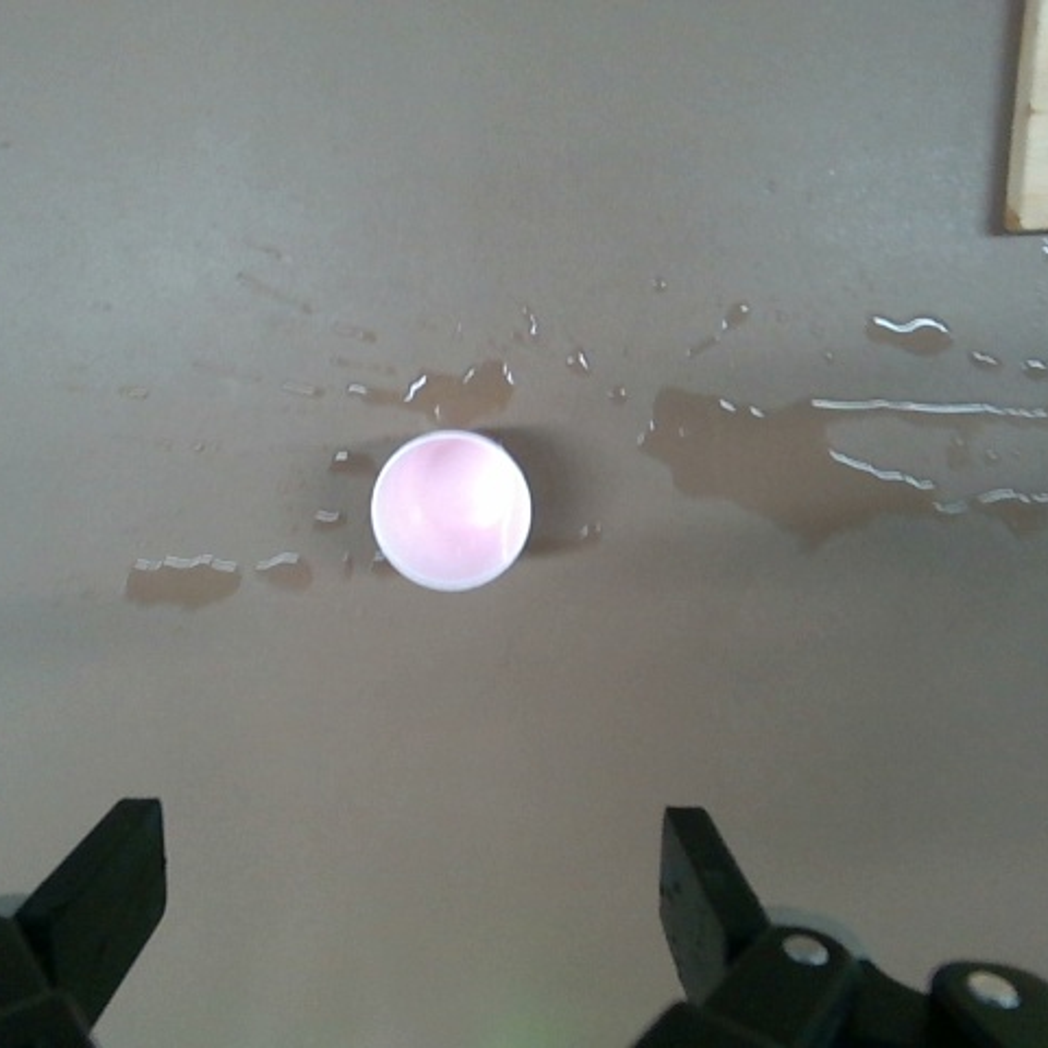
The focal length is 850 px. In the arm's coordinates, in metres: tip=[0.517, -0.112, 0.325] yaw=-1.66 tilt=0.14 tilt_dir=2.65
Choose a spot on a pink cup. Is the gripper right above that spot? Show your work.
Pink cup: at (453, 511)
Going straight down, the gripper lands at: (476, 542)
Error right in the picture ≈ -0.011 m
Error up in the picture ≈ 0.014 m
Picture right, in the arm's axes = (cos(yaw), sin(yaw)) = (cos(-1.66), sin(-1.66)) = (-0.089, -0.996)
Picture up, in the arm's axes = (-sin(yaw), cos(yaw)) = (0.996, -0.089)
Move = error right × picture right + error up × picture up = -0.011 × (-0.089, -0.996) + 0.014 × (0.996, -0.089) = (0.015, 0.010) m
Goal = tip + move = (0.517, -0.112) + (0.015, 0.010) = (0.532, -0.102) m
Distance to move = √(0.015² + 0.010²) = 0.018 m
Lined up (within 0.02 m)? 0.018 < 0.02, so yes
